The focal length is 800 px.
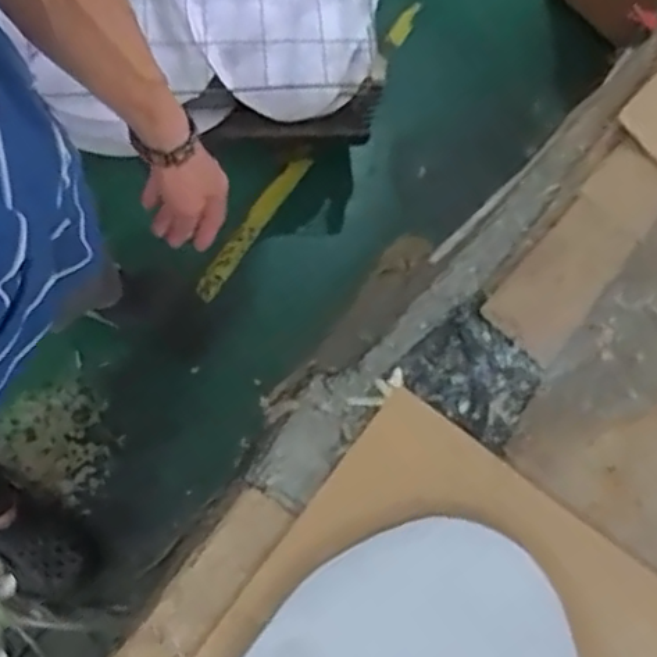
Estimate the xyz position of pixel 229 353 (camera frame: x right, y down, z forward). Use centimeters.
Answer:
(-18.6, 4.8, 148.3)

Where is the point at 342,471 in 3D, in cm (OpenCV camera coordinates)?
(1.1, 13.0, 72.4)

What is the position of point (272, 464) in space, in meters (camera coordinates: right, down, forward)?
(-0.052, 0.125, 0.730)

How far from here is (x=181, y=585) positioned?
2.228 feet

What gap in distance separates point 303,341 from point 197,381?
219 millimetres

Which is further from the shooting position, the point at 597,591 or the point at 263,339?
the point at 263,339

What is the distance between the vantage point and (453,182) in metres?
1.613

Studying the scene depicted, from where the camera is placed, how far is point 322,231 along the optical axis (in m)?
1.601

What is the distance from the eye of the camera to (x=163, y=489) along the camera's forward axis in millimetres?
1407

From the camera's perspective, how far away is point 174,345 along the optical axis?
145.3cm

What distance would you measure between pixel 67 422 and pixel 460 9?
1.234 m

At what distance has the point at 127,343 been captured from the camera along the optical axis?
1.419 metres

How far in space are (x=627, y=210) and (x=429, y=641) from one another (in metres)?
0.457

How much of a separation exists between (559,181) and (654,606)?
42.0cm

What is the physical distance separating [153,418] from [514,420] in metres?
0.832

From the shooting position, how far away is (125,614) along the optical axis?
51.65 inches

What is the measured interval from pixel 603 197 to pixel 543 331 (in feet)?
0.533

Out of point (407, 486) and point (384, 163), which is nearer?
point (407, 486)

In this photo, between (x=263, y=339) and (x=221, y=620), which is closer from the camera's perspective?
(x=221, y=620)

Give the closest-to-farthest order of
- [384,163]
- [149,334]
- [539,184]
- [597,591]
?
[597,591] < [539,184] < [149,334] < [384,163]

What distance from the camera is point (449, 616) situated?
61.6 centimetres

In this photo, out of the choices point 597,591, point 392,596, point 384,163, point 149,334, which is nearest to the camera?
point 392,596

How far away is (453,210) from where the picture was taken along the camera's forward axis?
1586 mm
